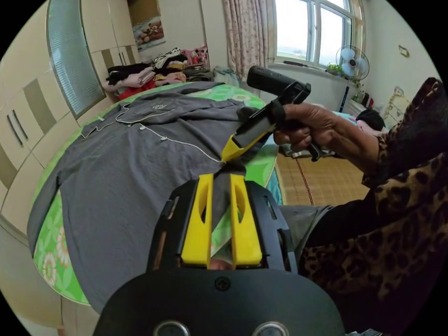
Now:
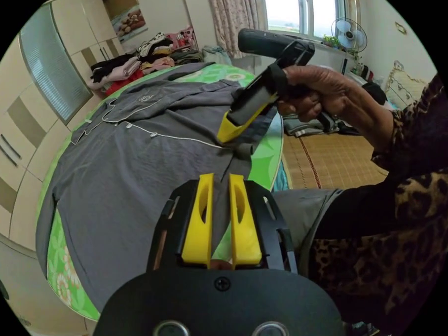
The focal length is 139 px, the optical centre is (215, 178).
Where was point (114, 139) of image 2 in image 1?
[127, 137]
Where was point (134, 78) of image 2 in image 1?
[147, 88]
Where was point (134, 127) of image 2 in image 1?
[147, 129]
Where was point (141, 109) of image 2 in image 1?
[155, 115]
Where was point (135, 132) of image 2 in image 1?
[148, 134]
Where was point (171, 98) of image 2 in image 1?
[184, 109]
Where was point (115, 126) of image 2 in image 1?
[128, 126]
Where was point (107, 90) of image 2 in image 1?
[120, 94]
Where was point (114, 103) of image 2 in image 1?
[128, 107]
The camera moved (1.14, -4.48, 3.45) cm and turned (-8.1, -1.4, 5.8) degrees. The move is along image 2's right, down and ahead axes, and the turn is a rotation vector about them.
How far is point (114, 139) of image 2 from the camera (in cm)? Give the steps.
Same point in image 1: (127, 137)
Lens distortion: too large to triangulate
Depth ≈ 39.0 cm
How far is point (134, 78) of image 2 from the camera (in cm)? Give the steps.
Same point in image 1: (147, 88)
Lens distortion: too large to triangulate
Depth ≈ 122.2 cm
